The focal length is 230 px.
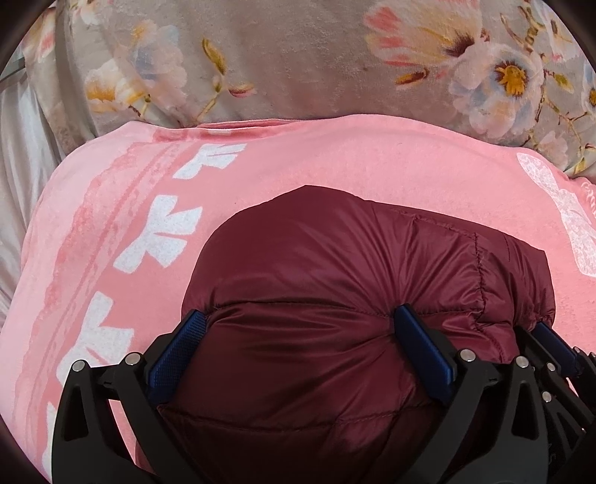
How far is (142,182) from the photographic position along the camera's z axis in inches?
10.59

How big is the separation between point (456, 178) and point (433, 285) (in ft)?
0.588

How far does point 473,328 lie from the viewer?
0.287 ft

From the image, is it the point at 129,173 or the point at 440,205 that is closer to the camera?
the point at 440,205

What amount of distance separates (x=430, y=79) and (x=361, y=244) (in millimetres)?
312

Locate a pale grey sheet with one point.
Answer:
(19, 149)

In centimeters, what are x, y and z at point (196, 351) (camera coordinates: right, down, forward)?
(-4.8, 5.1, 9.1)

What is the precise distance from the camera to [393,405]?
6.8 centimetres

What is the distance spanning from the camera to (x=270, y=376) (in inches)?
3.15

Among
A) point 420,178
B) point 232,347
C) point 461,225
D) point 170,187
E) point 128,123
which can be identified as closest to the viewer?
point 232,347

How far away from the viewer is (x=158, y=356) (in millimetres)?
66

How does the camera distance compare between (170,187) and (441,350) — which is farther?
(170,187)

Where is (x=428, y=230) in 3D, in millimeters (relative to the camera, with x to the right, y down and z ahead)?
(74, -6, 114)

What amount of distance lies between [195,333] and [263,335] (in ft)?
0.111

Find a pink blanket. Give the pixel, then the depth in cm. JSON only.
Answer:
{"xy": [335, 156], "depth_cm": 24.7}

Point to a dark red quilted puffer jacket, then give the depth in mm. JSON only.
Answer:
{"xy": [335, 283], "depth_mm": 100}

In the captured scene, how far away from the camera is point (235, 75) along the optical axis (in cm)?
27.1

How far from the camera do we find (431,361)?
6.7cm

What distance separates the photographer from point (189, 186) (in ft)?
0.865

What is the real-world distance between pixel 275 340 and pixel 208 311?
0.125 feet
